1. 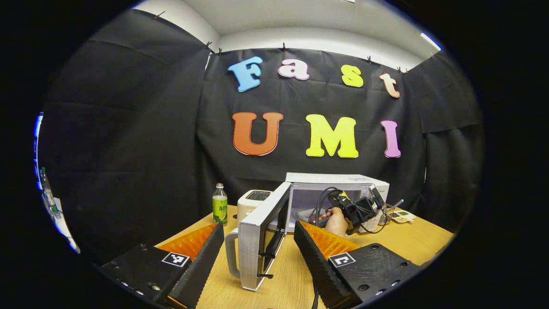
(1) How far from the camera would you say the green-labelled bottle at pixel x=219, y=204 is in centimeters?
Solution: 50.8
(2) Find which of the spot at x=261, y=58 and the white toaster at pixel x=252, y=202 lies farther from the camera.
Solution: spot at x=261, y=58
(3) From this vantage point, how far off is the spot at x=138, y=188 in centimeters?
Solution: 49.0
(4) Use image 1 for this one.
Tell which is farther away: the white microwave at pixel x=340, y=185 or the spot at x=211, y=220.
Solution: spot at x=211, y=220
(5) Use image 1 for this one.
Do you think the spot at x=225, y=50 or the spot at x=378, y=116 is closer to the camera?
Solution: spot at x=378, y=116
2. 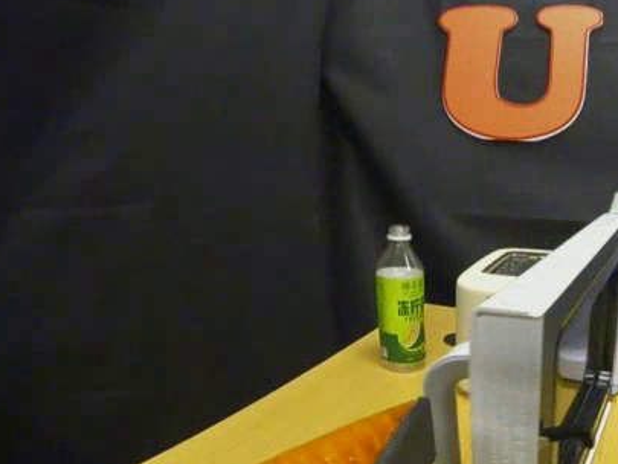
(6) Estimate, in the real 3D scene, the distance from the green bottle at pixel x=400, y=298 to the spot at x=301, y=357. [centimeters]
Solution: 47.9
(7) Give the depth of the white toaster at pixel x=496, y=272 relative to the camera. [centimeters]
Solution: 50.7
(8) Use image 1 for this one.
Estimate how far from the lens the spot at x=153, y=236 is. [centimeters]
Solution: 50.1
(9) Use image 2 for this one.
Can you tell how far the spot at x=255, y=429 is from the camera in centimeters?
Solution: 47.1
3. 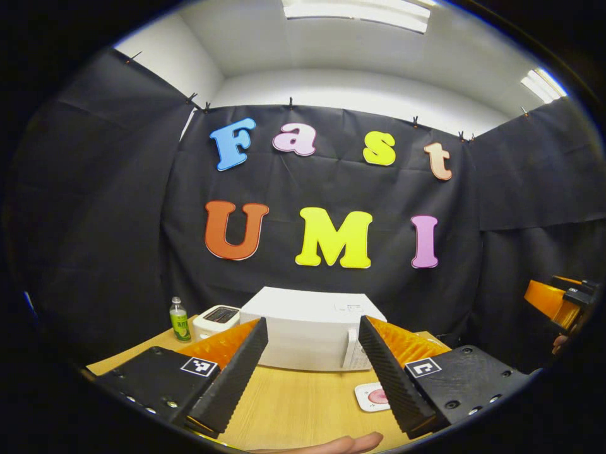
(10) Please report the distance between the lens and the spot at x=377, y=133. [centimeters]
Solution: 98.0
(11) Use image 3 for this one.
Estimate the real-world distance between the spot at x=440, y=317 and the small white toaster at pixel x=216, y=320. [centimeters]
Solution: 103.6
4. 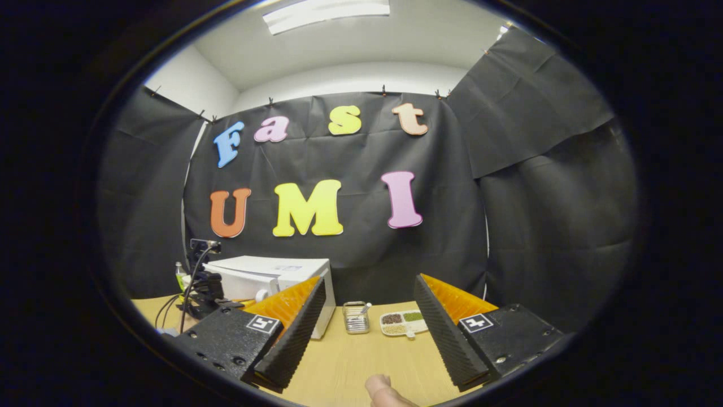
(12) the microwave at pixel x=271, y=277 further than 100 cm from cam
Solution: No.
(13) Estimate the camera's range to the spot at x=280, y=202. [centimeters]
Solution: 88.6
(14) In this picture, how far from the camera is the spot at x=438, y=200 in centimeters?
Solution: 88.1
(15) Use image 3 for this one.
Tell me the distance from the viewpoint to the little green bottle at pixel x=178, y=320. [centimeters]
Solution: 50.4
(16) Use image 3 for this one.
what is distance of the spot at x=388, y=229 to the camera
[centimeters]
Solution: 88.3
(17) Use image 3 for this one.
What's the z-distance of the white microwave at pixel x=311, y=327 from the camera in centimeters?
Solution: 44.9
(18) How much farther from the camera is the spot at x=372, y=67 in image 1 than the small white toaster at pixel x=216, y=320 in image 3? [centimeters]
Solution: 36.3
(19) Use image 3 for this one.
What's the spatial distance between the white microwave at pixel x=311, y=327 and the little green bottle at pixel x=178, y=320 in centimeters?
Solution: 44.4
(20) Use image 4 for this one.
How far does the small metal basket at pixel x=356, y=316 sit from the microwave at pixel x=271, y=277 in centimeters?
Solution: 31.2
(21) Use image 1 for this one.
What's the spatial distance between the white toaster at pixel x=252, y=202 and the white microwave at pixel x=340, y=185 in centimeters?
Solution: 30.6
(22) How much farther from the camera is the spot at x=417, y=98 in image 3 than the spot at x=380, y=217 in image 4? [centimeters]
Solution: 20.0
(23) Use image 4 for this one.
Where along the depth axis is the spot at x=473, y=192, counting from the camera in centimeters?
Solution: 86.1
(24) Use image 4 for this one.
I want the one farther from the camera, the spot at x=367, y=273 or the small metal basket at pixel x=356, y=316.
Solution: spot at x=367, y=273
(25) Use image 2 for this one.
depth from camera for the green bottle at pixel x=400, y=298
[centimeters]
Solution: 56.9
